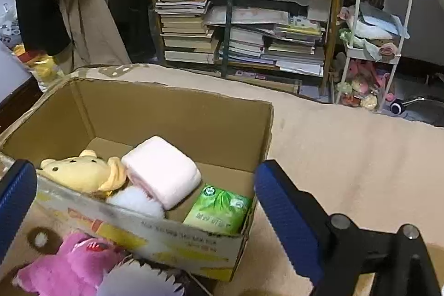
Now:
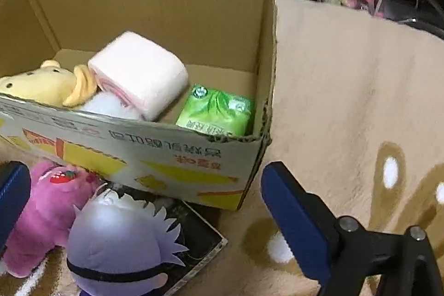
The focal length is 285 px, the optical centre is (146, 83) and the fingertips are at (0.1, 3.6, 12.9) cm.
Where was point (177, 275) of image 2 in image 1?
out of view
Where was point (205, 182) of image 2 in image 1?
[205, 260]
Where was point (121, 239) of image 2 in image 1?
[138, 294]
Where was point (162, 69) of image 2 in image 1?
[181, 172]
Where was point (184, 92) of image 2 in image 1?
[197, 189]
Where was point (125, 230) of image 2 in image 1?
[142, 288]
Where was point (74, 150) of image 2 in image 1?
[108, 229]
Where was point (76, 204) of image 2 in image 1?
[105, 268]
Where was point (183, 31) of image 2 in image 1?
[200, 136]
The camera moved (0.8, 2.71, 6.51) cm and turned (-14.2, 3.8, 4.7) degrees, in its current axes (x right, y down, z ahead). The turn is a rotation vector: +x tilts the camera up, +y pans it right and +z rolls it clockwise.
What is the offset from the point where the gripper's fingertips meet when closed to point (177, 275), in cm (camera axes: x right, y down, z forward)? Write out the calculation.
Match in image 1: out of view, so can't triangulate
Depth ≈ 15.6 cm
Right of the camera ≈ 2.0 cm
Down from the camera ≈ 12.7 cm
Offset = (right, down, depth) − fingertips = (2.0, 12.7, 15.6) − (0.1, 3.6, 12.9) = (1.9, 9.1, 2.7) cm
Between the fingers? no
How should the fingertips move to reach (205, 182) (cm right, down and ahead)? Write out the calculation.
Match in image 1: (205, 260)
Lens distortion: too large to triangulate
Depth ≈ 15.9 cm
Right of the camera ≈ 3.5 cm
Down from the camera ≈ 5.9 cm
Offset = (right, down, depth) − fingertips = (3.5, 5.9, 15.9) − (0.1, 3.6, 12.9) = (3.4, 2.3, 3.0) cm
Between the fingers? no
